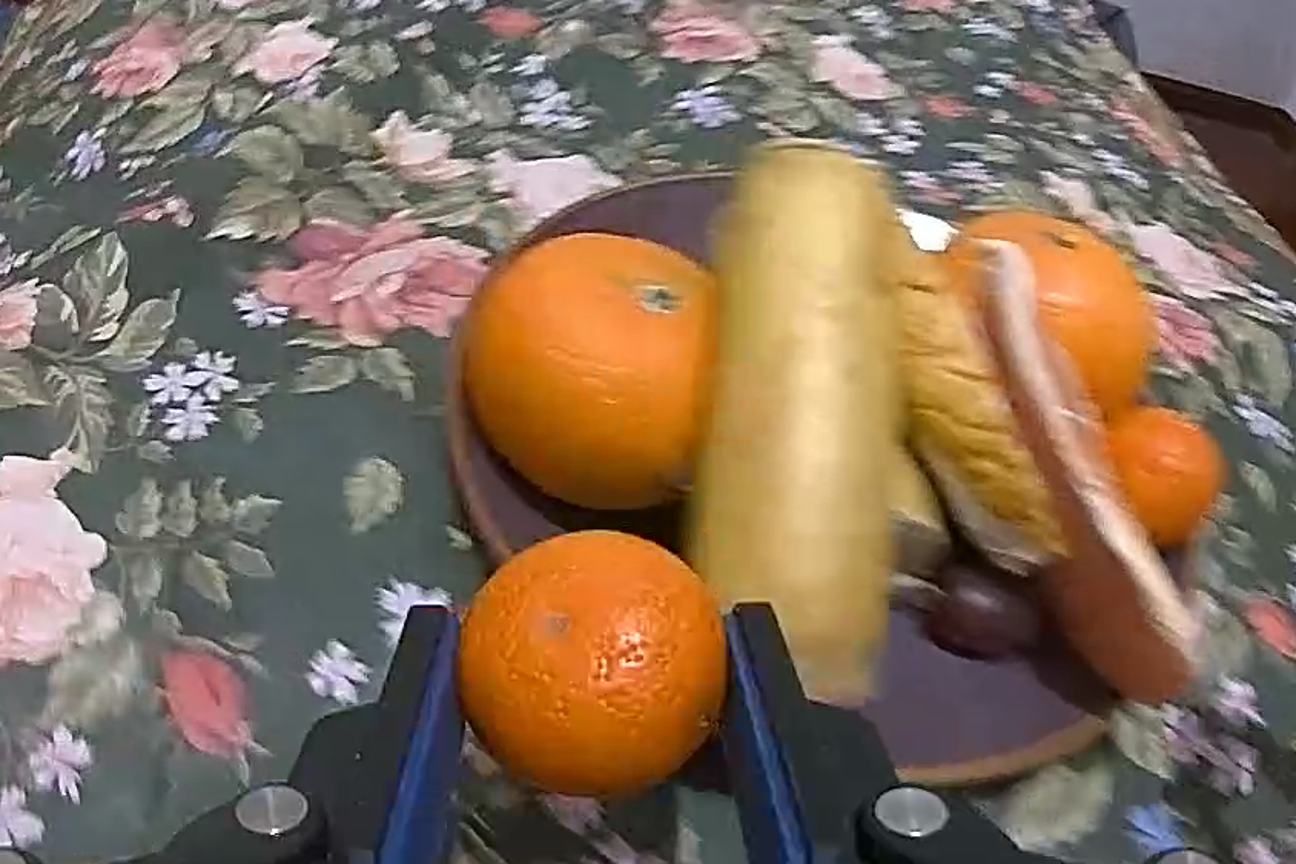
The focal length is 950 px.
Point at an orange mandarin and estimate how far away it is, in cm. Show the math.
Pixel: (591, 660)
Edge pixels: (459, 665), (727, 665)
Size in the image = 727 − 459 = 268 px
True size ≈ 3.1 cm
Distance = focal length × true size / size in the image = 950 × 3.1 / 268 = 11.0 cm
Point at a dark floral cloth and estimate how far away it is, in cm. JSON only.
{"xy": [105, 389], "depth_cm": 19.4}
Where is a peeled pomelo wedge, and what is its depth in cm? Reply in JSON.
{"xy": [1049, 465], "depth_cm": 17.2}
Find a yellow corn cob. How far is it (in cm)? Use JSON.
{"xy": [796, 450], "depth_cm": 15.1}
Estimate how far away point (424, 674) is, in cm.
10.1
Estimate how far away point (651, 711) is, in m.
0.102
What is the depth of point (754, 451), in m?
0.153
